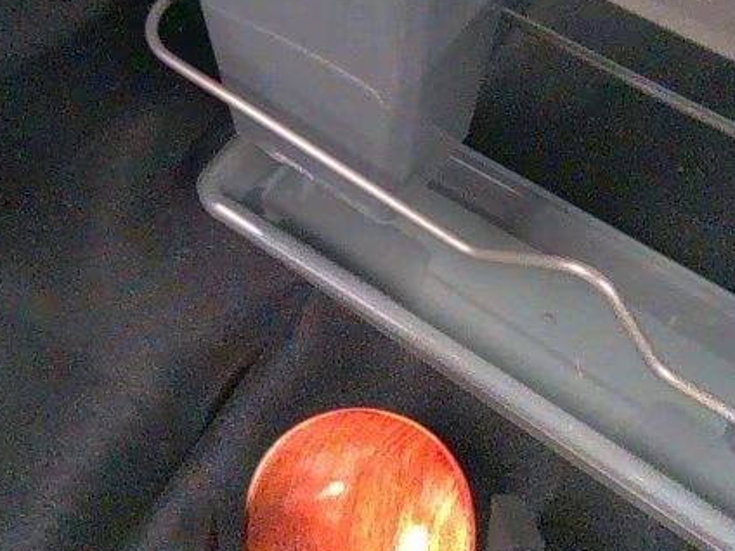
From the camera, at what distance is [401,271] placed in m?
0.222

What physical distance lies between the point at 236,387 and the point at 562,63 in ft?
0.565

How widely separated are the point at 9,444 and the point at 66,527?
3.2 cm

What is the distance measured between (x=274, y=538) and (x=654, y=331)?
128 millimetres

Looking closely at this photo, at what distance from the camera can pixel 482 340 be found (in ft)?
0.700

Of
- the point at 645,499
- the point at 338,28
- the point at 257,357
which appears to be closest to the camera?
the point at 338,28

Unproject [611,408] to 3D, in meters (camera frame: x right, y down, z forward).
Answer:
(0.070, 0.038, 0.204)

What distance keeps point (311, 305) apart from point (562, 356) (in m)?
0.079

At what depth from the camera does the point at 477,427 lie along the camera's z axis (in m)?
0.210

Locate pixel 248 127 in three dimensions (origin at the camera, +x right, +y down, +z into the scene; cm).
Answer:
(-3.3, -4.2, 18.9)

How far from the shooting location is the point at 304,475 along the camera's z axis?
178mm

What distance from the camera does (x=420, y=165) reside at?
6.77 inches

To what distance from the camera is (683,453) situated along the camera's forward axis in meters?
0.199

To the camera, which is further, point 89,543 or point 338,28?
point 89,543

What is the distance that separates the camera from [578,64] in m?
0.266

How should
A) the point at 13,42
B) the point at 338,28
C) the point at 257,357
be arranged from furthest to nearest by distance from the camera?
the point at 13,42
the point at 257,357
the point at 338,28

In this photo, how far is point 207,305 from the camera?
0.223 m

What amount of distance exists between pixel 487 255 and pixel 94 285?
5.70 inches

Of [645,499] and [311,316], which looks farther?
[311,316]

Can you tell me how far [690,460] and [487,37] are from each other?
0.425 ft

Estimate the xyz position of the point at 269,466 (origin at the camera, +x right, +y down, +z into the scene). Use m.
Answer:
(-0.026, 0.051, 0.179)

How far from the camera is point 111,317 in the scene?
0.723 ft
